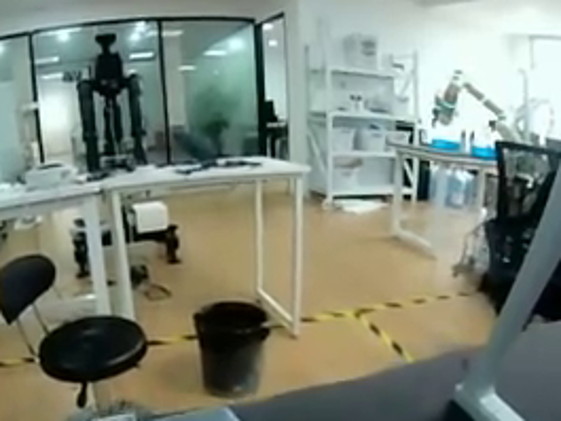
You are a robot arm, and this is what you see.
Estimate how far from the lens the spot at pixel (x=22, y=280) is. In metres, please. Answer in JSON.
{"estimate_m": 1.069}
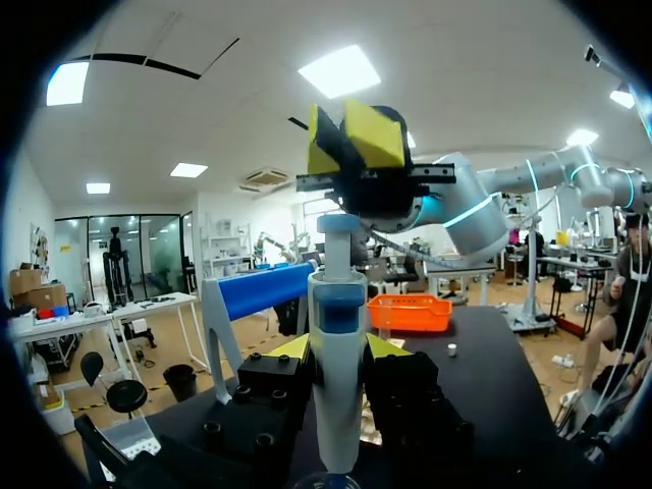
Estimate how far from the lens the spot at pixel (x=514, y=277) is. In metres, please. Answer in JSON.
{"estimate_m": 3.305}
